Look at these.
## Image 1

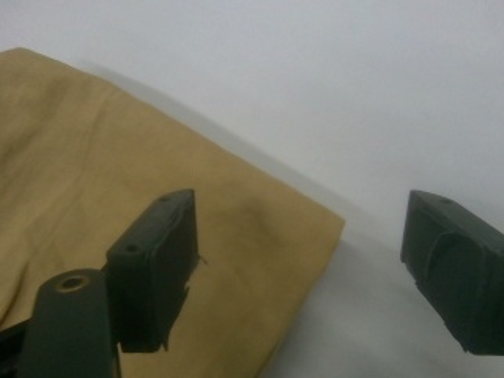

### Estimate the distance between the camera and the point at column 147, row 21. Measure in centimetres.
21.2 centimeters.

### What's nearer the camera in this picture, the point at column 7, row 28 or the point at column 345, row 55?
The point at column 345, row 55.

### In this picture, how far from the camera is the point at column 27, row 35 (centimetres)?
23.2 centimeters.

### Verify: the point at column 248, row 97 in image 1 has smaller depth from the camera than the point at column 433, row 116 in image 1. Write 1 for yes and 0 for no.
0

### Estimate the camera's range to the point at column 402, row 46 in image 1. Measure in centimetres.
16.4 centimeters.

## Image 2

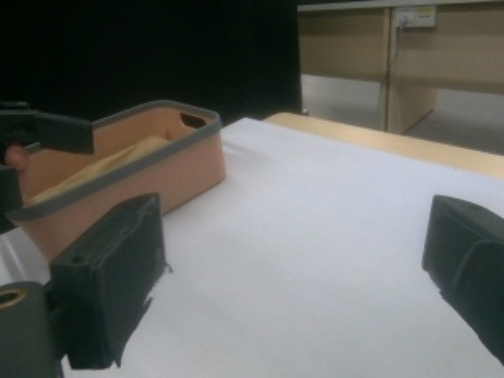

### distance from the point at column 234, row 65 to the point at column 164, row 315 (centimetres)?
116.1 centimeters.

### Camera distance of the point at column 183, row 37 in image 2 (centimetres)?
114.6 centimeters.

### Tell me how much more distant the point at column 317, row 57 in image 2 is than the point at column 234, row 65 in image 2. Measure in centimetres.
64.1 centimeters.

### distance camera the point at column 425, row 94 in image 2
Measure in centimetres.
202.1 centimeters.

